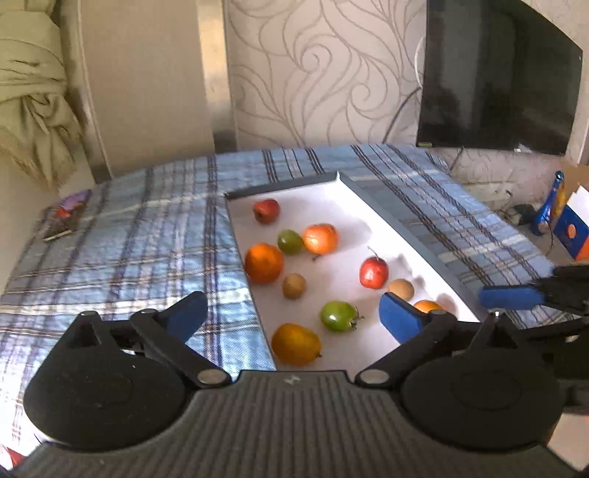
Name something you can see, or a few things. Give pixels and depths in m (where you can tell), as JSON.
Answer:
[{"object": "curtain", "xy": [32, 92]}, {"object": "black TV", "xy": [496, 72], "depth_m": 0.525}, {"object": "small dark packet", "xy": [66, 215], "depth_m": 0.411}, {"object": "white tray", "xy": [346, 199], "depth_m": 0.390}, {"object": "blue plaid cloth", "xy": [129, 234], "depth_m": 0.363}, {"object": "yellow-orange fruit", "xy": [296, 344], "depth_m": 0.191}]

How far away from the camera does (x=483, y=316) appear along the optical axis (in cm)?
18.3

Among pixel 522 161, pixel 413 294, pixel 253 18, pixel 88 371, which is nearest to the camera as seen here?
pixel 88 371

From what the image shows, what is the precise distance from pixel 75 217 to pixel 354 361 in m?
0.523

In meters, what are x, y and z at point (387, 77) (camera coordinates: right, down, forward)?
(0.243, -0.397, 0.603)

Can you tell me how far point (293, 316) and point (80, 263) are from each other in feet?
1.050

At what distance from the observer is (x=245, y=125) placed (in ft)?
2.072

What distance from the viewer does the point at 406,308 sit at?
11.0 centimetres

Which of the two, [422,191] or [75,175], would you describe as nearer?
[422,191]

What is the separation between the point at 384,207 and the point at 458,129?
0.468 metres

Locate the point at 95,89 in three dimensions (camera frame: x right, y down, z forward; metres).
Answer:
(-0.454, -0.325, 0.443)

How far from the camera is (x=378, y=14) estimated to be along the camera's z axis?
494mm

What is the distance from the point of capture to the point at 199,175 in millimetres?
479

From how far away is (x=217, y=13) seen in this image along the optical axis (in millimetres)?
406

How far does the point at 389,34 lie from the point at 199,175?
571 mm

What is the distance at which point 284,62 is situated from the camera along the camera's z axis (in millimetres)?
551

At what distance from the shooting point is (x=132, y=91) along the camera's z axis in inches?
18.77

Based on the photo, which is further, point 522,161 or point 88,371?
point 522,161
